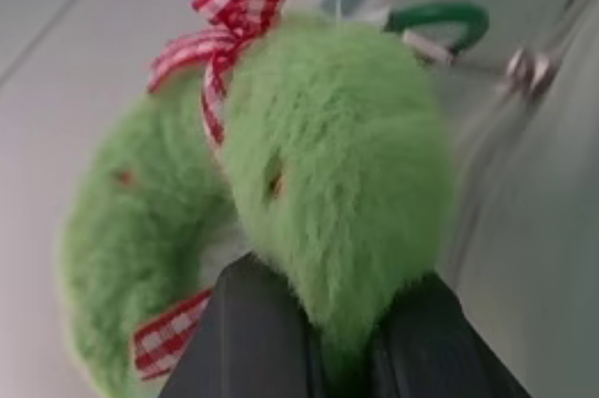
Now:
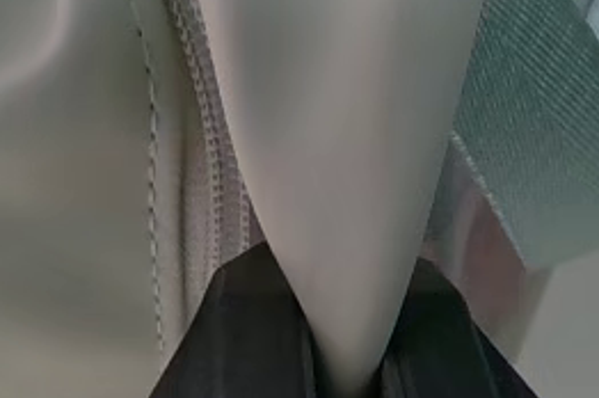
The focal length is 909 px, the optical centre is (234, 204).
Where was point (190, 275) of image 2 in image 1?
out of view
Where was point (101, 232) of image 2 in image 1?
hidden
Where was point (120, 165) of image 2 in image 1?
hidden
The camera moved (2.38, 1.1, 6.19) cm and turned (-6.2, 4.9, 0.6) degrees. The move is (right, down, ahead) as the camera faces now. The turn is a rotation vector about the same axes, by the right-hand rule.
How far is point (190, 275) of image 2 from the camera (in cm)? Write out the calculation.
Match in image 1: out of view, so can't triangulate
Depth by eye ≈ 10.6 cm
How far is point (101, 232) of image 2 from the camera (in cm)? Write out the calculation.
Match in image 1: hidden, so can't triangulate
Depth by eye ≈ 10.9 cm
